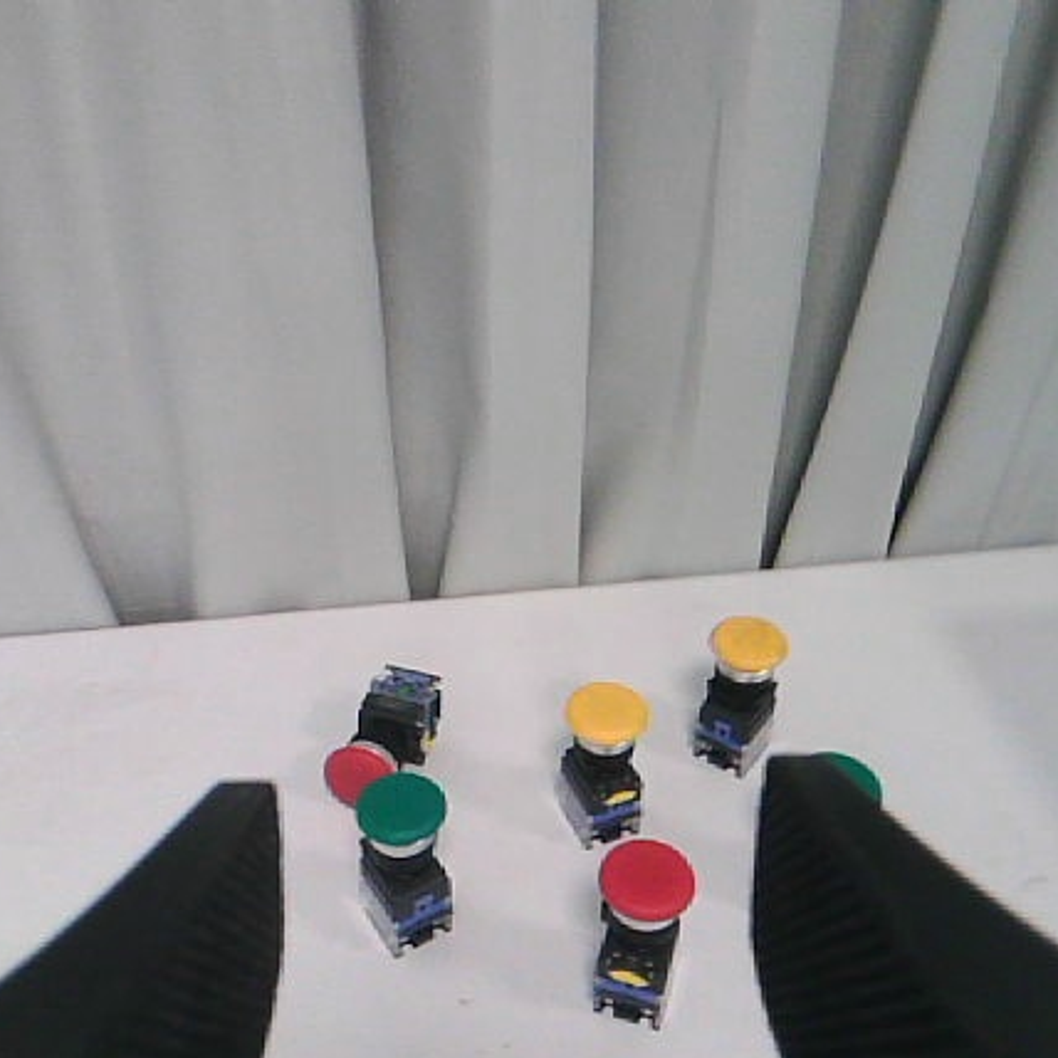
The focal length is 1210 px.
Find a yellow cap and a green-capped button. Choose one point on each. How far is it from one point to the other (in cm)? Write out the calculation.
Yellow cap: at (606, 715), depth ≈ 55.7 cm
Green-capped button: at (401, 804), depth ≈ 51.1 cm
Offset across the image ≈ 9.4 cm
Depth offset = 55.7 - 51.1 = 4.6 cm
Distance = √(offset across the image² + depth offset²) = √(9.4² + 4.6²) = 10.5 cm
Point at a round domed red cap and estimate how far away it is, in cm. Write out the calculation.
Position in the image: (643, 878)
Opposite edges: (601, 880), (693, 880)
Size in pixels = 693 - 601 = 92 px
Actual size ≈ 3.6 cm
Distance from the camera = focal length × actual size / size in pixels = 1210 × 3.6 / 92 = 47.3 cm
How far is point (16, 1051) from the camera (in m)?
0.072
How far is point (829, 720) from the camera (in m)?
0.662
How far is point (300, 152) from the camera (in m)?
0.549
